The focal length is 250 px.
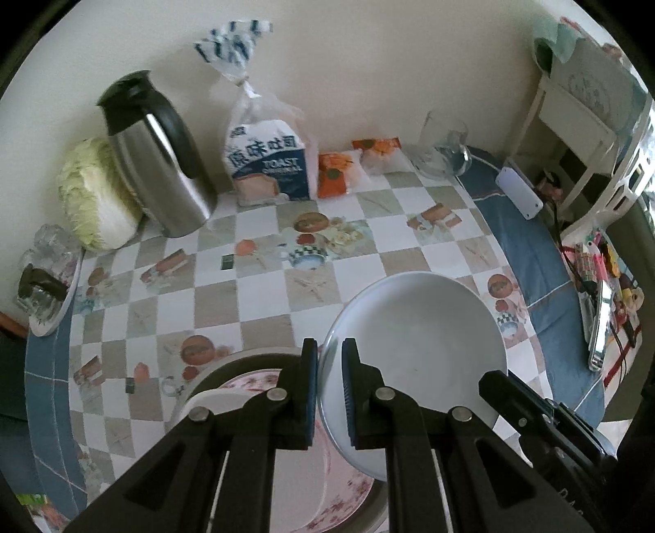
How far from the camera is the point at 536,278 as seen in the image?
0.33 m

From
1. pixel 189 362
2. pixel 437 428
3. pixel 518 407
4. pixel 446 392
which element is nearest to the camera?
pixel 437 428

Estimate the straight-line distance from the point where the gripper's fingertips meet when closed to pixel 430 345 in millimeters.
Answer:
69

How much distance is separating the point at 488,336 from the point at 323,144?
16.99 inches

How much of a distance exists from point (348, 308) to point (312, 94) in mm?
382

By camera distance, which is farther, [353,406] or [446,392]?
[446,392]

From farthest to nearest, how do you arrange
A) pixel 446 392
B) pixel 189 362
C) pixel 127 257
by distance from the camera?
pixel 127 257, pixel 189 362, pixel 446 392

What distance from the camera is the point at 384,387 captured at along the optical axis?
84 mm

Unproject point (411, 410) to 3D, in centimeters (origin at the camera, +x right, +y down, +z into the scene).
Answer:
(2.7, 4.1, 6.9)

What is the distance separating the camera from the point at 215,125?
335 mm

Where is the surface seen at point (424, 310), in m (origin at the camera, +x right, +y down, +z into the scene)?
(0.060, 0.017, 0.144)

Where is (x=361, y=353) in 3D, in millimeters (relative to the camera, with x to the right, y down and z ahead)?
(20, 40, 138)

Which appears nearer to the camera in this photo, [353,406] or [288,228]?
[353,406]

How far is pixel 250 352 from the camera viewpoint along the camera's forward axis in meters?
0.23

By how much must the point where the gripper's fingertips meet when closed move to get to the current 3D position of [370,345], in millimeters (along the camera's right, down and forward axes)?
(25, 2, 10)

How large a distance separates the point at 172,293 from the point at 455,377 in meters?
0.36

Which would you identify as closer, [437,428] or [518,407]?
[437,428]

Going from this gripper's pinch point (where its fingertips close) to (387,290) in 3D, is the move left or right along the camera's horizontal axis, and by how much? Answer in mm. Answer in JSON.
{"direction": "right", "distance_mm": 33}

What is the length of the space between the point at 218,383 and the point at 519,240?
1.702ft

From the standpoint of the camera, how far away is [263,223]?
374 mm

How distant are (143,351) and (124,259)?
0.19 metres

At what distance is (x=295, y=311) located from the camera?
12.34 inches

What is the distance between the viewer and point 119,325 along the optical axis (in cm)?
29.8

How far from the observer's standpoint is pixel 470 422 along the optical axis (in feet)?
0.20

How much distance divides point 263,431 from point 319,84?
441 mm

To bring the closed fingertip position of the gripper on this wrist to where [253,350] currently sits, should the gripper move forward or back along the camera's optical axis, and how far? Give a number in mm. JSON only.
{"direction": "forward", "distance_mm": 104}

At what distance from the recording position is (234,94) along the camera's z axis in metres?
0.29
